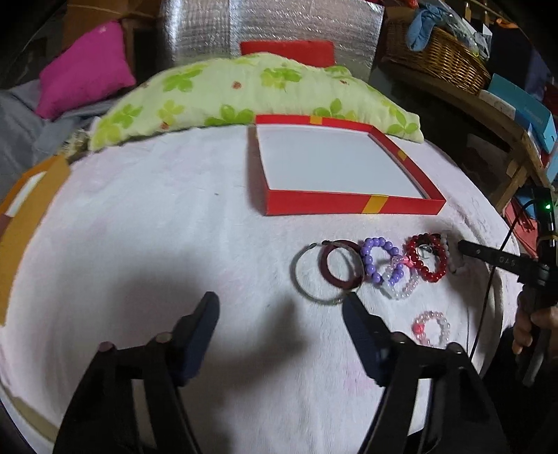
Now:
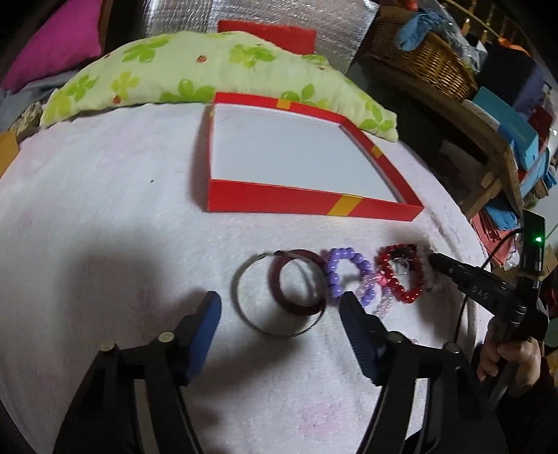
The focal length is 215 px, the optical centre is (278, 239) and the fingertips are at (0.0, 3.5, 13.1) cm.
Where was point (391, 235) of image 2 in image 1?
[417, 226]
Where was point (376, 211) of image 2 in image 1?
[402, 207]
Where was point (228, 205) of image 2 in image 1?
[283, 209]
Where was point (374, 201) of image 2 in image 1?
[399, 199]
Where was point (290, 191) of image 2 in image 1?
[330, 195]
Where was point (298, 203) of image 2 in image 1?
[337, 204]
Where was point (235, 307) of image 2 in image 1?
[295, 283]
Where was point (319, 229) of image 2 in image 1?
[356, 224]
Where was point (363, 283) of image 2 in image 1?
[392, 264]
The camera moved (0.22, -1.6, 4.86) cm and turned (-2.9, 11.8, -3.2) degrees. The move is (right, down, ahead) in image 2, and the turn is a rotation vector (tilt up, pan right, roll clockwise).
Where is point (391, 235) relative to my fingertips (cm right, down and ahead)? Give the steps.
In image 1: (417, 226)
Lens distortion: too large to triangulate
Estimated depth ≈ 22.4 cm
Right of the camera ≈ 13.0 cm
Down from the camera ≈ -0.5 cm
Offset = (right, down, depth) - fingertips = (13.0, -0.5, 22.4) - (0.0, 3.5, 13.1) = (13.0, -4.0, 9.3) cm
Between the fingers? no
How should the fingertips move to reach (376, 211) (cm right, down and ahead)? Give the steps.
In image 1: (402, 207)
Lens distortion: too large to triangulate
Estimated depth ≈ 22.0 cm
Right of the camera ≈ 10.8 cm
Down from the camera ≈ -3.1 cm
Offset = (right, down, depth) - fingertips = (10.8, -3.1, 22.0) - (0.0, 3.5, 13.1) = (10.8, -6.6, 8.9) cm
Between the fingers? no
